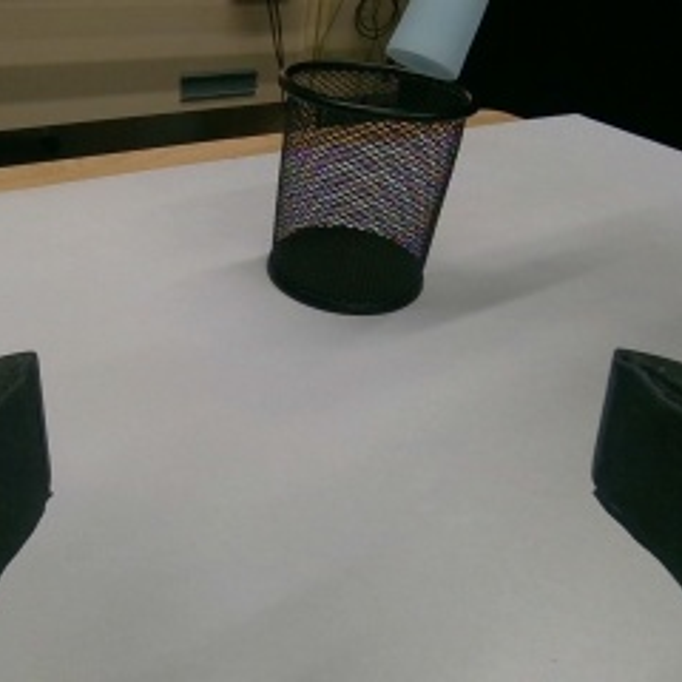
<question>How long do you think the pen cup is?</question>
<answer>12.4 cm.</answer>
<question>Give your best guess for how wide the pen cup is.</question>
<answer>7.6 cm.</answer>
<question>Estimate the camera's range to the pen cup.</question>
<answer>24.8 cm.</answer>
